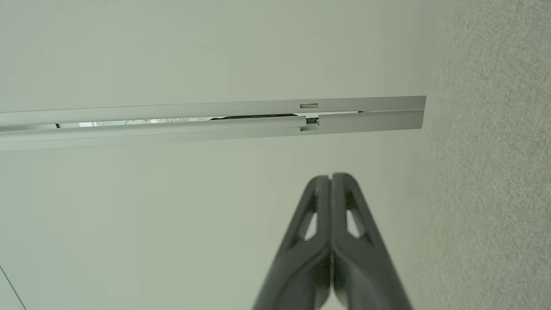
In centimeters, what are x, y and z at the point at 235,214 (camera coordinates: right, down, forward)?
(-8.8, 13.7, 94.8)

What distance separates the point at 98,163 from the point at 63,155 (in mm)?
69

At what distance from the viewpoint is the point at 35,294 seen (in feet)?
3.674

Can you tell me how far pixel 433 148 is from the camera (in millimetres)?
382

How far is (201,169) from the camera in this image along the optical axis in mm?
889

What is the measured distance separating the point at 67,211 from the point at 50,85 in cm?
30.8

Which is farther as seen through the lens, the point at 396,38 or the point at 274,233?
the point at 274,233

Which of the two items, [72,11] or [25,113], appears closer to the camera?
[72,11]

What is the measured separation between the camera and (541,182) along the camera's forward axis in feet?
0.661

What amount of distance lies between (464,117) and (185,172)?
0.684 meters

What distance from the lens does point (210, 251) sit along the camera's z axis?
1.010 m

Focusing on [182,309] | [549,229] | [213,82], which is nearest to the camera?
[549,229]

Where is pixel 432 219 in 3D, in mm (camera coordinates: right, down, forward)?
(156, 64, 386)

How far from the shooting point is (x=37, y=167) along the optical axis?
2.974ft

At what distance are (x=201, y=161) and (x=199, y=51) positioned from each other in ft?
0.780

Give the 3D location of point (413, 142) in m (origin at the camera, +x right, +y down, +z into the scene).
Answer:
(0.289, -0.025, 0.821)

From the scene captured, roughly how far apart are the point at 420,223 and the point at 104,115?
64.5 cm

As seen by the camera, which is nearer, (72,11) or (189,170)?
(72,11)

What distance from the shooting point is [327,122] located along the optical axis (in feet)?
2.669

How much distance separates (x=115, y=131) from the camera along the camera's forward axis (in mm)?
834

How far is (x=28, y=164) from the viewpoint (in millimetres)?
903

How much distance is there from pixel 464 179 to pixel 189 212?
74.0 cm

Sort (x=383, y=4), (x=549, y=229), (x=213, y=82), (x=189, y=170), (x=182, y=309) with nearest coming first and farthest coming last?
(x=549, y=229) < (x=383, y=4) < (x=213, y=82) < (x=189, y=170) < (x=182, y=309)
